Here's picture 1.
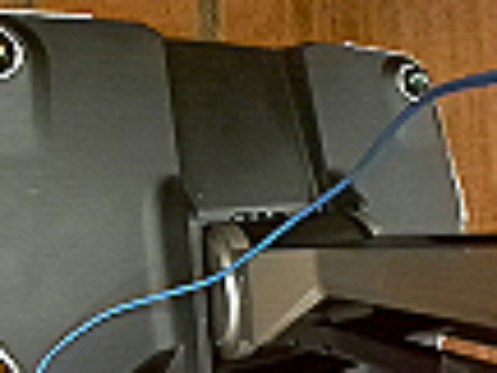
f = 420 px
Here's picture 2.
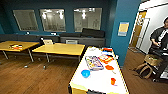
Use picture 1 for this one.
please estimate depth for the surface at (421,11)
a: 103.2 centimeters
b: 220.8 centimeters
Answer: a
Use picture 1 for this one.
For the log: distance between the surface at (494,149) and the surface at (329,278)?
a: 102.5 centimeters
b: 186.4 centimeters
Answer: a
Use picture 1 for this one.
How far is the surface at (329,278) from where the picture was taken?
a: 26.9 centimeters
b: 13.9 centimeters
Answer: a
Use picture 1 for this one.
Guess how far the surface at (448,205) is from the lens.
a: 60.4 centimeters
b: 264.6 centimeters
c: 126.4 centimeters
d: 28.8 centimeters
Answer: a
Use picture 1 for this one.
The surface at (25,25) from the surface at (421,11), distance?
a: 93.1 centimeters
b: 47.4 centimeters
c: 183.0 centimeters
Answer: a
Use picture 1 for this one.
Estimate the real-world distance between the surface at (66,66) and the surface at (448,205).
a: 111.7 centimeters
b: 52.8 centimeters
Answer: b
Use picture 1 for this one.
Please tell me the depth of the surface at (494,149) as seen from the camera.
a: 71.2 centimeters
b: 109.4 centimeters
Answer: b
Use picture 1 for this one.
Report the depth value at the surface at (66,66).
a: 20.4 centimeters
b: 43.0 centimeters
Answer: b
